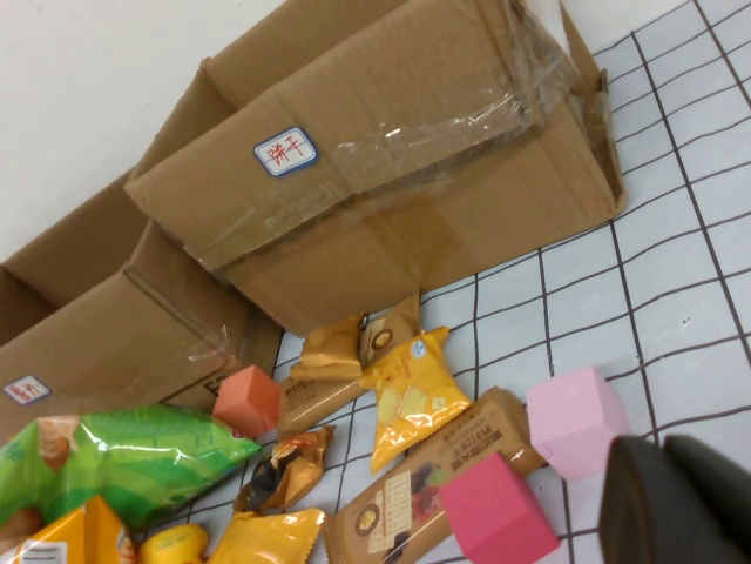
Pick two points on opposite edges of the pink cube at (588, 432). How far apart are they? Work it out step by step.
True size ≈ 5.0 cm
Endpoints: (575, 370), (597, 473)
Size in pixels = √((597 − 575)² + (473 − 370)²) = 105 px
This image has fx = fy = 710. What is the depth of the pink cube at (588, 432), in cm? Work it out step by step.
Distance from the camera = focal length × true size / size in pixels = 710 × 5.0 / 105 = 33.8 cm
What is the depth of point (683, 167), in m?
0.448
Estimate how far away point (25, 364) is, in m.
0.532
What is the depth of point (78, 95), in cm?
63.3
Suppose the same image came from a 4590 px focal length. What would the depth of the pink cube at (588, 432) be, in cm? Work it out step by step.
Distance from the camera = focal length × true size / size in pixels = 4590 × 5.0 / 105 = 218.6 cm
